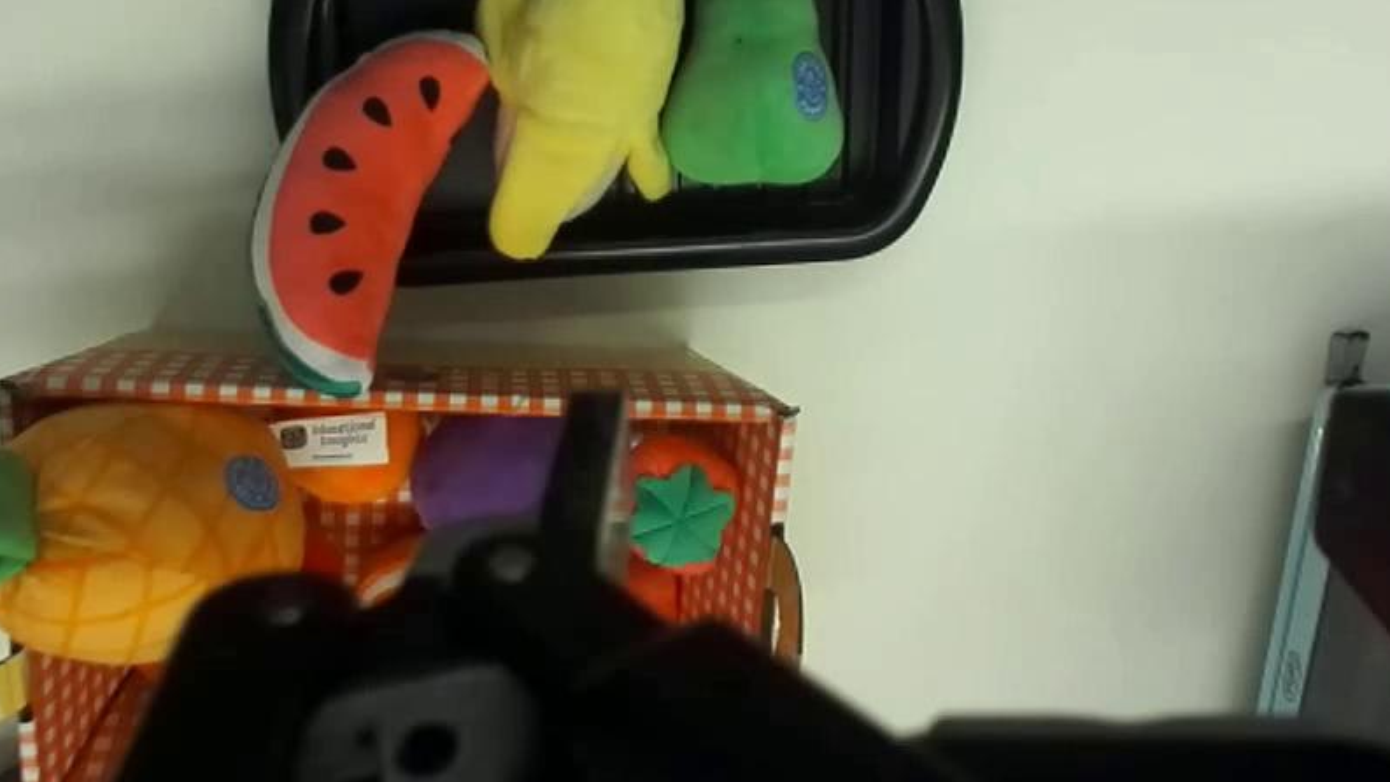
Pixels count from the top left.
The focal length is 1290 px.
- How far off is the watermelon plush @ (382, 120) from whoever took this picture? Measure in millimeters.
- 426 mm.
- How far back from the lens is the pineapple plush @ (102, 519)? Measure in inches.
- 14.9 in.
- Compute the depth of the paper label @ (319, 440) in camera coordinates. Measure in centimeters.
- 46.7 cm.
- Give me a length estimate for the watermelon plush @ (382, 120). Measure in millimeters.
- 118 mm.
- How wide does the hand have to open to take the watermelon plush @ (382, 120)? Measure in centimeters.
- 4.7 cm.
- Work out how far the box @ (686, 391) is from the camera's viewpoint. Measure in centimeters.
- 45.9 cm.
